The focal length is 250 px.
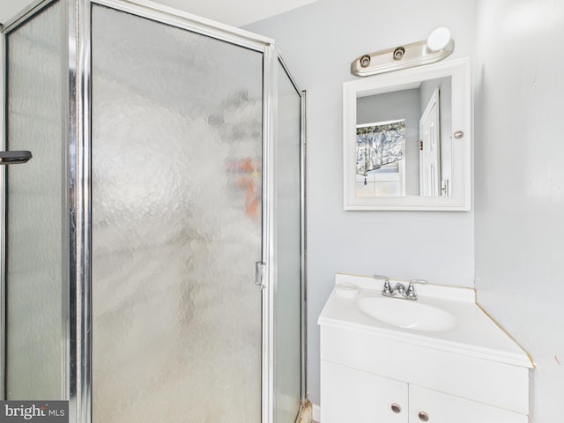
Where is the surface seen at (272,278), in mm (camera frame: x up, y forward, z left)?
(-279, 1029, 38)

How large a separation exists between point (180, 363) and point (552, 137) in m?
1.26

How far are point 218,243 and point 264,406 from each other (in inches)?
27.8

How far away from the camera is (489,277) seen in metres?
1.01

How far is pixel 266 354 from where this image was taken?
1.02m

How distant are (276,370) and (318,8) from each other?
192 cm

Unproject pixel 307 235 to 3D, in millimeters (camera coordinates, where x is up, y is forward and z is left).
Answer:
(-145, 1490, -150)

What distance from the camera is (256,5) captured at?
1.50 metres

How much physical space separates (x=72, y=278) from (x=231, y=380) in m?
0.66

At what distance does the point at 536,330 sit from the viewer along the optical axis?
704mm

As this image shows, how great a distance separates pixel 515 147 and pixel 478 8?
78 centimetres

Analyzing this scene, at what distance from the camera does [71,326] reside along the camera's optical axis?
2.07ft

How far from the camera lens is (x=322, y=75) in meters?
1.44

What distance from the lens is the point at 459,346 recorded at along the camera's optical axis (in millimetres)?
828

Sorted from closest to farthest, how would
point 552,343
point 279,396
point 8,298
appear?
1. point 552,343
2. point 8,298
3. point 279,396

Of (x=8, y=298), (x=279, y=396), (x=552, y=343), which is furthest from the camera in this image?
(x=279, y=396)

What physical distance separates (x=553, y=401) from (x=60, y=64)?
60.4 inches

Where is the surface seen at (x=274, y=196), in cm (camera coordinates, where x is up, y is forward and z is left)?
(6, 103, 3)

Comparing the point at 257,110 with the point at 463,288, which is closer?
the point at 257,110

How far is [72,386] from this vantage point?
0.63 m

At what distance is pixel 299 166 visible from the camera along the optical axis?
1424 mm

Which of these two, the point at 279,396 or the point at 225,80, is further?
the point at 279,396

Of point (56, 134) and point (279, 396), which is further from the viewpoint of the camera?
point (279, 396)
